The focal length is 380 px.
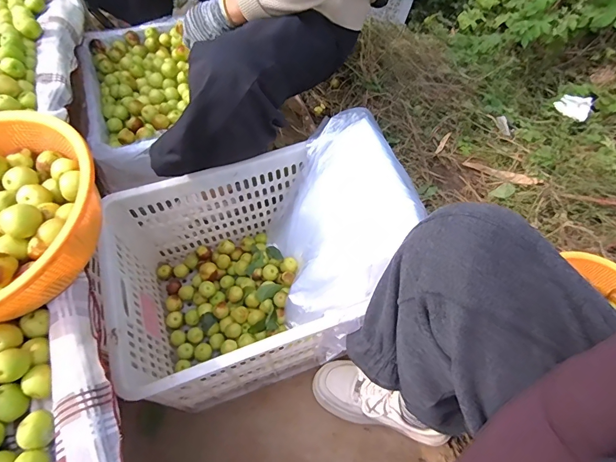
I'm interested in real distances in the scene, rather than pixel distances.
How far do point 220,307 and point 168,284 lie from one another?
14.3 cm

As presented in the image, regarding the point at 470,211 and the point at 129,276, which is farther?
the point at 129,276

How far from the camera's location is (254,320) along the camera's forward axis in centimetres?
77.6

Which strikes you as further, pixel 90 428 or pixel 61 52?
pixel 61 52

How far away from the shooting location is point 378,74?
3.457ft

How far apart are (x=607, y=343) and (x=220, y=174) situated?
0.583 metres

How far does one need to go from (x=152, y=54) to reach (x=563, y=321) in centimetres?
101.2

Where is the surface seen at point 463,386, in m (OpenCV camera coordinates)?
(0.158, 0.159, 0.390)

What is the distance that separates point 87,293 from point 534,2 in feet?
4.261

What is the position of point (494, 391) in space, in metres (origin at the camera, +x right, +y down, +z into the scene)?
(0.184, 0.158, 0.379)

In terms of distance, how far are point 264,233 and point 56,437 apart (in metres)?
0.569

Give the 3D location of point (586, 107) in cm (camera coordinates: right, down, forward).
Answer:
(82.4, -36.5, 113.1)

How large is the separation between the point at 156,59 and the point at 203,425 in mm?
835

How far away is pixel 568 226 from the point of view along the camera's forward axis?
938 millimetres

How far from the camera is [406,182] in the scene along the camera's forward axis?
682mm

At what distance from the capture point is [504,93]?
1.149 meters

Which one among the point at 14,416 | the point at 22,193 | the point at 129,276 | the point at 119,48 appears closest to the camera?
the point at 14,416

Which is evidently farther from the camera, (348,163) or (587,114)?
(587,114)

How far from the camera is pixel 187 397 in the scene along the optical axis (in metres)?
0.648

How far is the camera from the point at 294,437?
28.98 inches

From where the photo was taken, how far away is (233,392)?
2.388 ft

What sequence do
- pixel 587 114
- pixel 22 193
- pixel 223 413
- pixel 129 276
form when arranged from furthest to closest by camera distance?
pixel 587 114
pixel 223 413
pixel 129 276
pixel 22 193

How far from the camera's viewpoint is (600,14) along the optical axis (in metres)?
1.043
